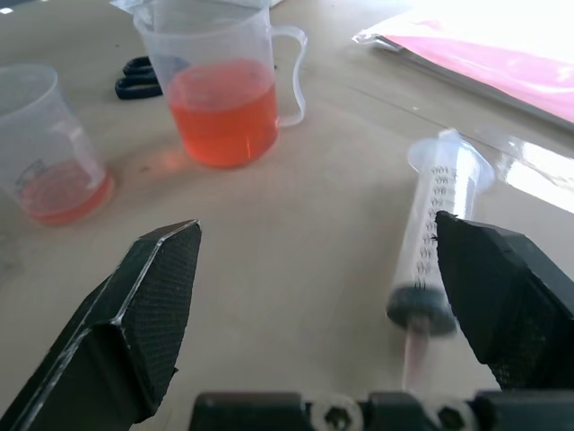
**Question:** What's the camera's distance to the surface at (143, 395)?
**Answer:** about 0.066 m

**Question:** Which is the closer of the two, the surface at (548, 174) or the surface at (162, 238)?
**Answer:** the surface at (162, 238)

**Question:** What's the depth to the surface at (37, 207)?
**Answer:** about 0.253 m

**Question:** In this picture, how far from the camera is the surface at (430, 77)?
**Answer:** about 0.359 m

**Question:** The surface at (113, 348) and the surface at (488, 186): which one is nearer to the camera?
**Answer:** the surface at (113, 348)

